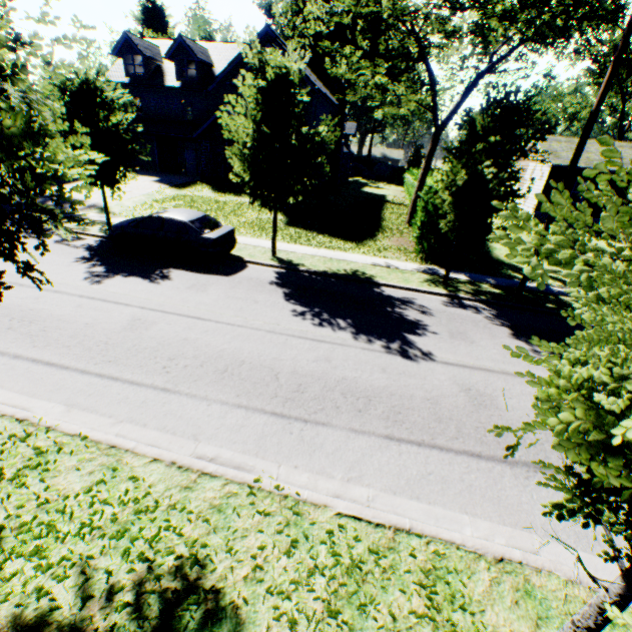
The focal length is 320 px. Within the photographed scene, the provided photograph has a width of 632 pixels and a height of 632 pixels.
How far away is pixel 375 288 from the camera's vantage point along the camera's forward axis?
11684mm

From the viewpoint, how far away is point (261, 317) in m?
8.88

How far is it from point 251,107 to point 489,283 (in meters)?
11.1

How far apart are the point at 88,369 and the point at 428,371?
713 centimetres

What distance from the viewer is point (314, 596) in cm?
330

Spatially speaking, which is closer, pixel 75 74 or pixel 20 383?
pixel 20 383

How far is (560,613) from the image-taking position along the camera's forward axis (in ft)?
11.2

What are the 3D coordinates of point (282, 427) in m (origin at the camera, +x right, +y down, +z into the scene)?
(-0.56, 1.90, 5.47)

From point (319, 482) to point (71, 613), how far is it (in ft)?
9.48

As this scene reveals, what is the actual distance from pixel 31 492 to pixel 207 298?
6238 mm

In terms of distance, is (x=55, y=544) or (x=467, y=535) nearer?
(x=55, y=544)

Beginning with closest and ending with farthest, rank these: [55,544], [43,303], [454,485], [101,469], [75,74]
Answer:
[55,544] < [101,469] < [454,485] < [43,303] < [75,74]

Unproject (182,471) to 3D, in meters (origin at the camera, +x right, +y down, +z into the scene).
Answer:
(-1.85, 2.16, 4.44)

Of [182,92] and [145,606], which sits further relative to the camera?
[182,92]

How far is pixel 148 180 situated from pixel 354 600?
96.3 feet

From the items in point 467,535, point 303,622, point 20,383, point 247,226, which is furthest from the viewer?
point 247,226

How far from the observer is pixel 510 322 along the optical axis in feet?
33.6

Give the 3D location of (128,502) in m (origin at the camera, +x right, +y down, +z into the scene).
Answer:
(-2.33, 2.32, 3.98)

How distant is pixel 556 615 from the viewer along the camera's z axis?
11.2 feet

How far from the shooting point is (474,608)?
339 centimetres

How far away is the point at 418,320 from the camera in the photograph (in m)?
9.69

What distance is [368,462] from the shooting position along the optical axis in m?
5.02

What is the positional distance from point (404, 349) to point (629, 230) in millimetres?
6373
